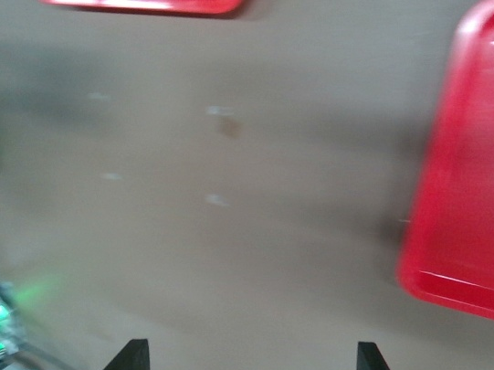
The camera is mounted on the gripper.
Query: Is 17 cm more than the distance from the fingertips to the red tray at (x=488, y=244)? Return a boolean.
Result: False
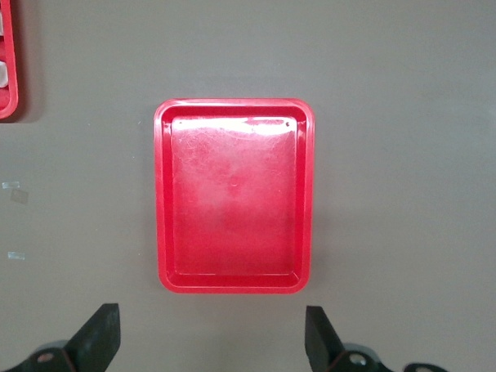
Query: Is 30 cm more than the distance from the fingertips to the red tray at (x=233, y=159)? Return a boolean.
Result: False
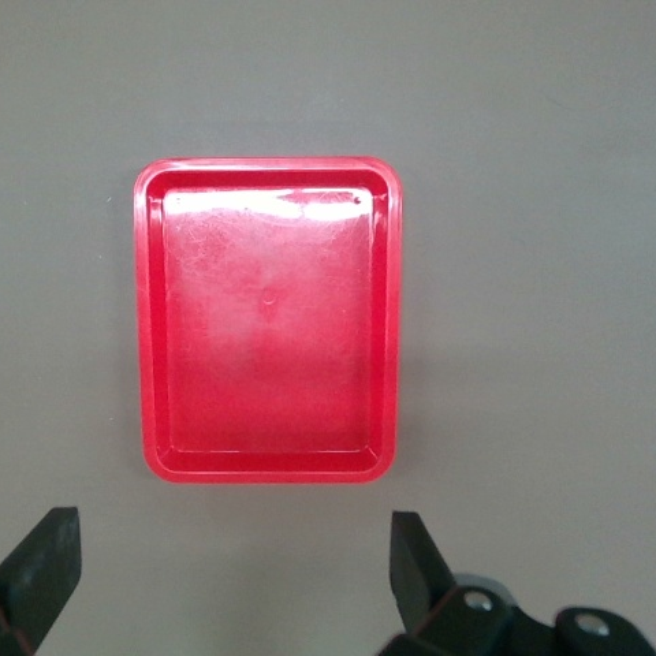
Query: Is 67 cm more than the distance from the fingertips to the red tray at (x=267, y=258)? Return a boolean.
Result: True
